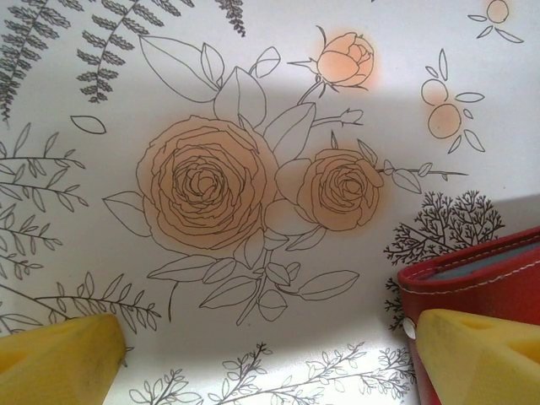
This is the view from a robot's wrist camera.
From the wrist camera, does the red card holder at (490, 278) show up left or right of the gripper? Right
